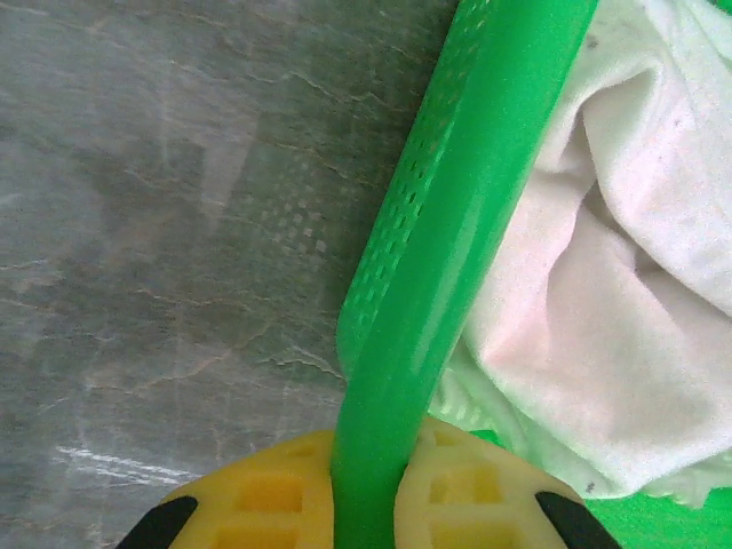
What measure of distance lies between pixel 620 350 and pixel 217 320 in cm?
12.6

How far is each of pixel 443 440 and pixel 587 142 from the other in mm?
101

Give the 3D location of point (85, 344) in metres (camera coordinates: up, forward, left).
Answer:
(-0.021, 0.137, 0.084)

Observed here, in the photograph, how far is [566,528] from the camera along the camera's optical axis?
0.056 m

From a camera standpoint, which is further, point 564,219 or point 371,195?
point 371,195

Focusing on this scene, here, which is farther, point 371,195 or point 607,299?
point 371,195

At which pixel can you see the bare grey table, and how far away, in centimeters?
(137, 229), 13.7 centimeters

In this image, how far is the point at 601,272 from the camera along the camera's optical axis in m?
0.137

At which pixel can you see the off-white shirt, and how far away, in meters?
(618, 297), 0.134 meters

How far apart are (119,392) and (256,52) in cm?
11.7

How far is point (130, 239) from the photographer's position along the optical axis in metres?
0.136

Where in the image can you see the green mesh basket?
[458, 229]

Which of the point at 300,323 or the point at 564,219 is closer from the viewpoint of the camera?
the point at 564,219

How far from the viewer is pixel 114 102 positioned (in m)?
0.128

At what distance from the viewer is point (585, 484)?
129mm

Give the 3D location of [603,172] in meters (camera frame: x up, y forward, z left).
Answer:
(0.030, 0.129, -0.070)

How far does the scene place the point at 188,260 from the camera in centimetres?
14.4

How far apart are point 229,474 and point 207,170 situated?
0.102 meters

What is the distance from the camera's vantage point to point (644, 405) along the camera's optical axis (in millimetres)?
126

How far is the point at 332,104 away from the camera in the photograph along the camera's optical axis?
154 mm
